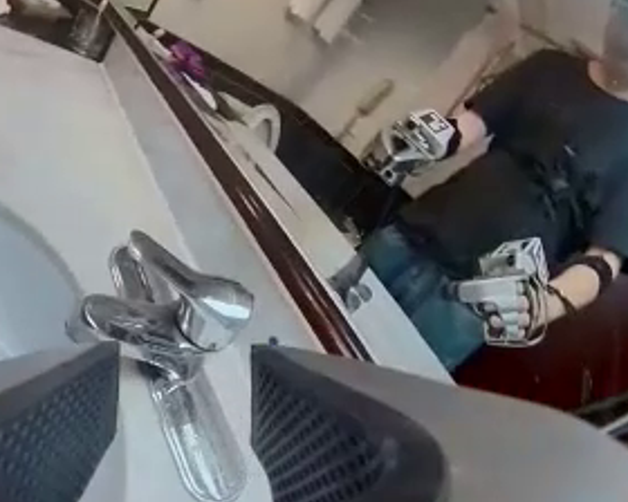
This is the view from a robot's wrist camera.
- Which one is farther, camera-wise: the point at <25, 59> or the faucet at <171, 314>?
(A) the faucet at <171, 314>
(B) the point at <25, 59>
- (B) the point at <25, 59>
